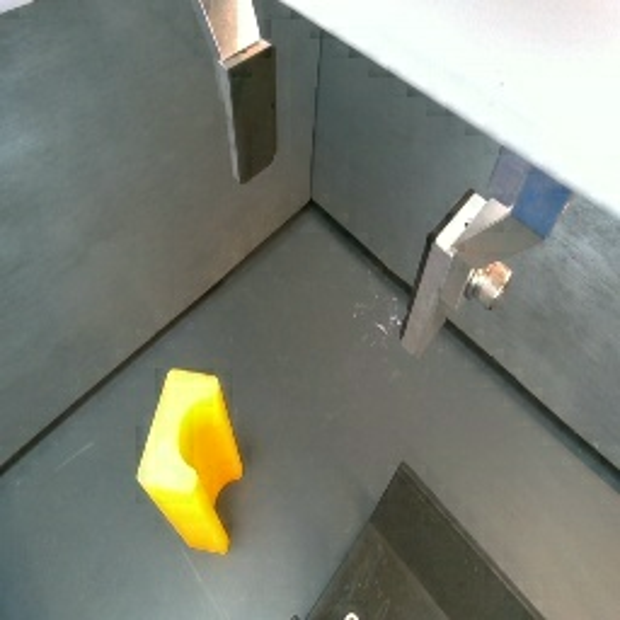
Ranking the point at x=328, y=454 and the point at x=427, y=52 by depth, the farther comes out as the point at x=328, y=454.
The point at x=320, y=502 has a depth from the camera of 27.3 centimeters.
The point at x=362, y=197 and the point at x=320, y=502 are 22.1 centimeters apart.
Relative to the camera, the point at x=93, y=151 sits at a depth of 30.1 centimeters.
